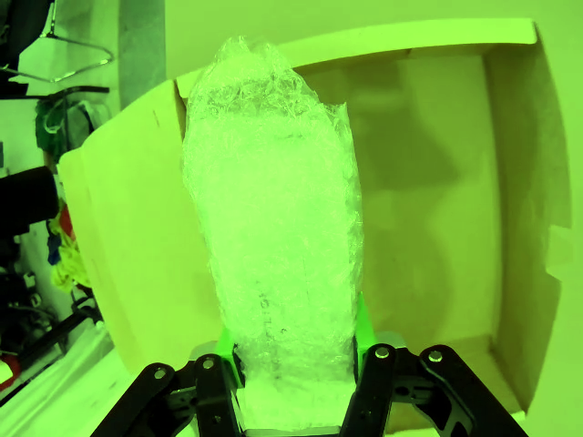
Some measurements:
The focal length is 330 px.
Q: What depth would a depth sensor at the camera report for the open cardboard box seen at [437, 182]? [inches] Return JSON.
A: {"value_in": 8.5}
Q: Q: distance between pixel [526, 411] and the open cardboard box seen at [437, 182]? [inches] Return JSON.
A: {"value_in": 6.9}
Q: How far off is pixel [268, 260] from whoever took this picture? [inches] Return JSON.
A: {"value_in": 4.2}
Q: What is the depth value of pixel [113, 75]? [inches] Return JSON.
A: {"value_in": 47.1}
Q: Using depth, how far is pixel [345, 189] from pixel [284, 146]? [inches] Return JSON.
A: {"value_in": 0.9}
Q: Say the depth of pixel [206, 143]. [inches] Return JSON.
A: {"value_in": 3.9}
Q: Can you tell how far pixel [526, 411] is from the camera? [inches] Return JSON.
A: {"value_in": 6.1}
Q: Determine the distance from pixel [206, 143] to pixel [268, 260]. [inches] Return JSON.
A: {"value_in": 1.7}
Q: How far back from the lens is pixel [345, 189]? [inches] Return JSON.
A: {"value_in": 4.0}
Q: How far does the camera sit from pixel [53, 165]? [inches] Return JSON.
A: {"value_in": 46.7}
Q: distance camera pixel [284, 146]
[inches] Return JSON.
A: {"value_in": 3.8}
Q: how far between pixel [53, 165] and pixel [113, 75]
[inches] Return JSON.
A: {"value_in": 19.0}
